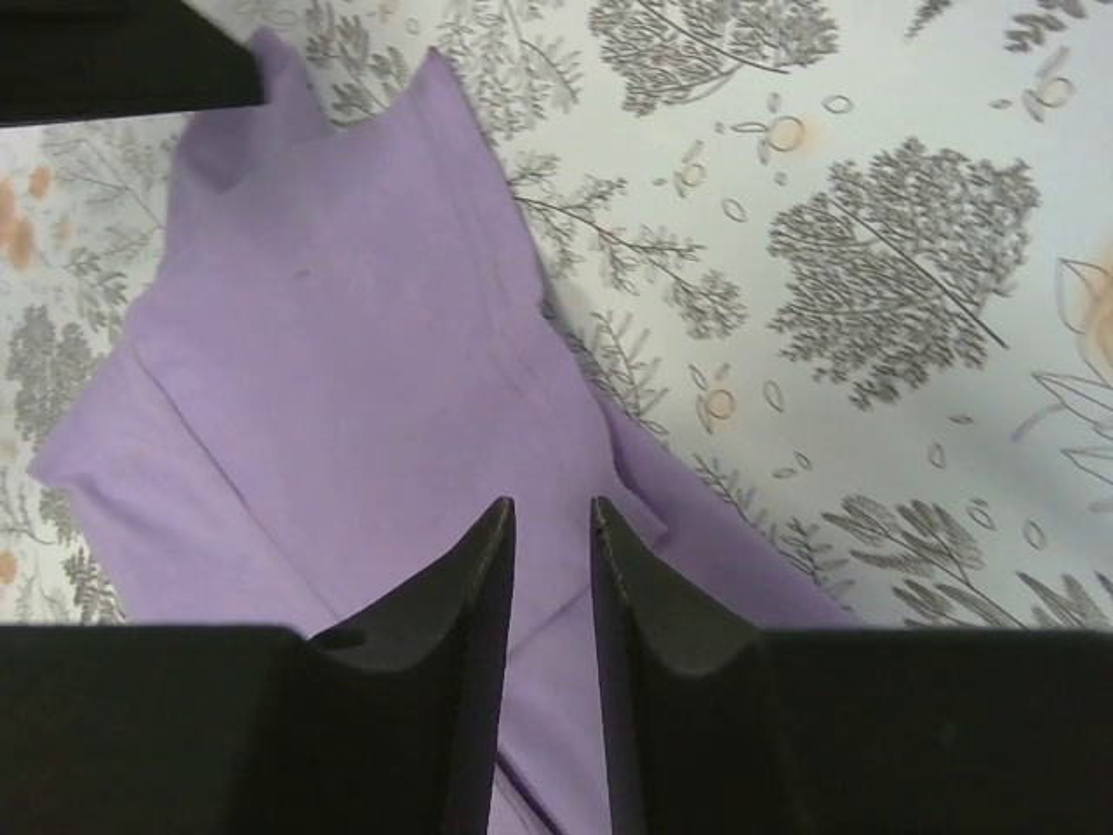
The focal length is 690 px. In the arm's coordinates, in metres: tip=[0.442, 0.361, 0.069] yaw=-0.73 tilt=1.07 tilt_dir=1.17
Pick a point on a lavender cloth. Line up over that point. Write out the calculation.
Lavender cloth: pixel (338, 373)
Spot straight below the gripper: (639, 509)
Error right in the picture ≈ -0.109 m
Error up in the picture ≈ 0.046 m
Picture right, in the arm's axes = (cos(yaw), sin(yaw)) = (cos(-0.73), sin(-0.73)) = (0.745, -0.667)
Picture up, in the arm's axes = (-sin(yaw), cos(yaw)) = (0.667, 0.745)
Move = error right × picture right + error up × picture up = -0.109 × (0.745, -0.667) + 0.046 × (0.667, 0.745) = (-0.051, 0.107) m
New position = tip + move = (0.442, 0.361) + (-0.051, 0.107) = (0.391, 0.468) m
Length of the move = √((-0.051)² + 0.107²) = 0.119 m
Lined up to begin with (within 0.02 m)? 0.119 ≥ 0.02, so no
